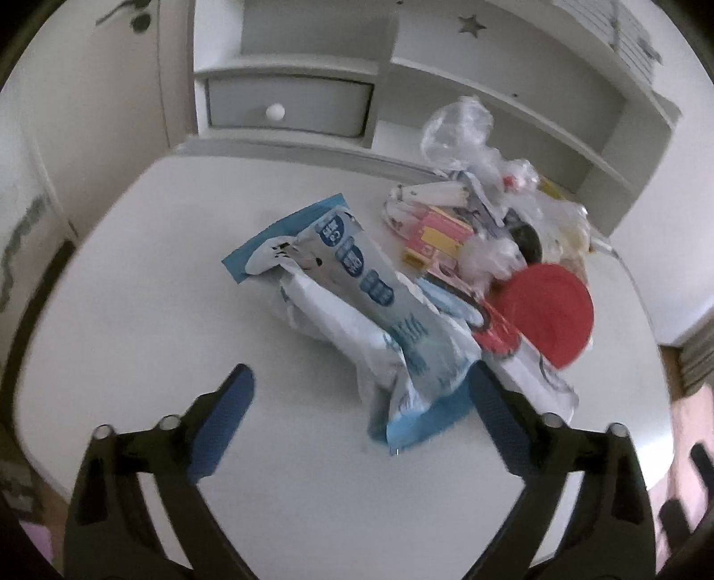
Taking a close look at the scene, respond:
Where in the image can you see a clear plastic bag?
(464, 134)

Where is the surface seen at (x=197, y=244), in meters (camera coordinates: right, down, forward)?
(-0.132, -0.037, 0.194)

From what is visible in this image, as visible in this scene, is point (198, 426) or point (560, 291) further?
point (560, 291)

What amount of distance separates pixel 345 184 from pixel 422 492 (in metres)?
0.274

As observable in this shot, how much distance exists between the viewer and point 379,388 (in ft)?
0.408

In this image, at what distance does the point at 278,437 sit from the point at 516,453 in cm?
11.8

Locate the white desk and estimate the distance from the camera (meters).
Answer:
(134, 312), 0.150 meters

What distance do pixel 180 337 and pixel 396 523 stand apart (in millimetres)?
173

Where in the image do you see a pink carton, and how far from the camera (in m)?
(435,234), 0.206 m

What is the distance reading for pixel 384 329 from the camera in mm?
144

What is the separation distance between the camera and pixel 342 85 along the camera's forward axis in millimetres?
267

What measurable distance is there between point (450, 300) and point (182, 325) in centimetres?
17.3

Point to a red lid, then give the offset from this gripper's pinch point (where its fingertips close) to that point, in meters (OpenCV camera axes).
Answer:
[547,308], offset (0.130, -0.022, 0.026)

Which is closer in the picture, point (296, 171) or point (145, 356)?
point (145, 356)

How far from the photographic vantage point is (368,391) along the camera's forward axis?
5.02 inches

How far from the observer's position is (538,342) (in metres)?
0.157

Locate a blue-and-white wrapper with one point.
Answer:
(379,321)

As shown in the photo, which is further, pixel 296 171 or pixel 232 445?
pixel 296 171

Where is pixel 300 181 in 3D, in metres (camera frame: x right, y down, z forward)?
(-0.059, -0.111, 0.261)

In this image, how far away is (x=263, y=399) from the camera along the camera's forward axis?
0.463ft

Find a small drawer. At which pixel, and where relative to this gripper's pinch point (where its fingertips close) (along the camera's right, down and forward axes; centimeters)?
(286, 109), offset (-9.5, -27.2, 16.6)

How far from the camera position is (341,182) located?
27.1cm

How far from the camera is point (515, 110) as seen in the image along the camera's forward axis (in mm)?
249
